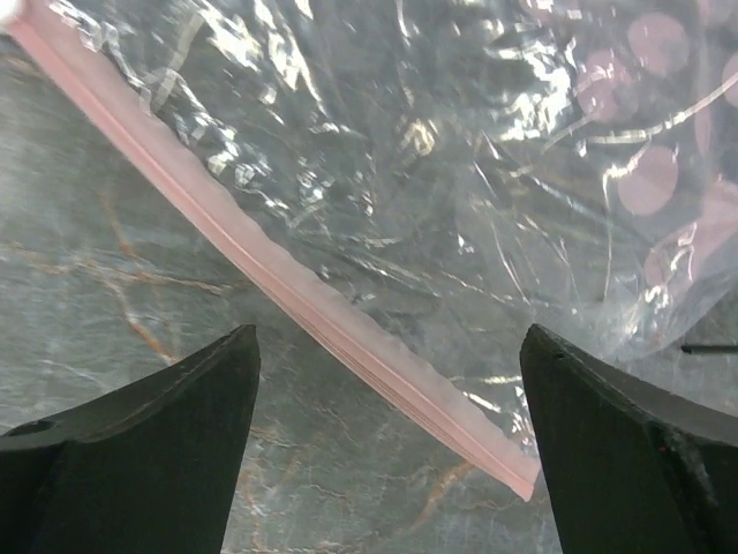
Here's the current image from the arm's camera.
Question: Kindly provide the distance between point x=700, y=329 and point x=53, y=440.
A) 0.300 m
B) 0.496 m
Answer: A)

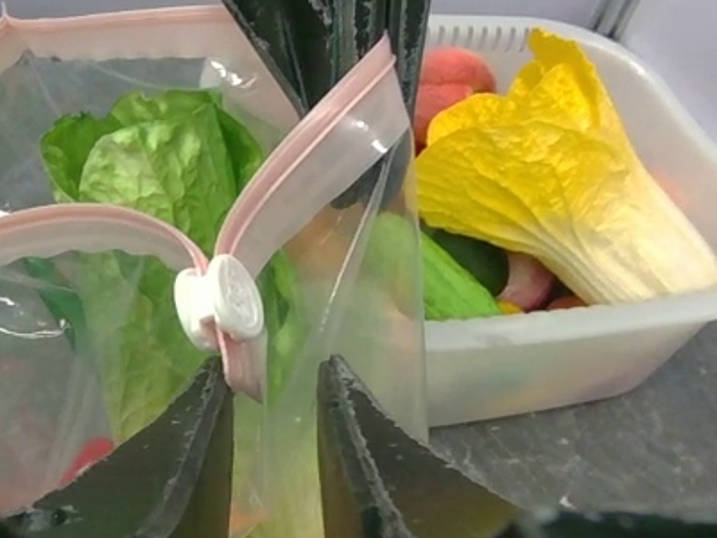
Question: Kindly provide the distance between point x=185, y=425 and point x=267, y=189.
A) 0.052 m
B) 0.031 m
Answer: A)

